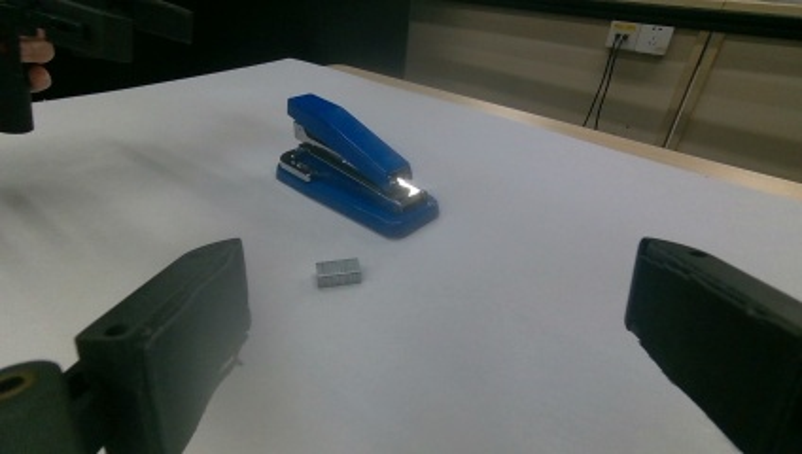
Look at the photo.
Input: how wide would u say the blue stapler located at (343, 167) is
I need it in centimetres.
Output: ~5.8 centimetres
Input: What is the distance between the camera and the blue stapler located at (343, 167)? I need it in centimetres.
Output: ~29.3 centimetres
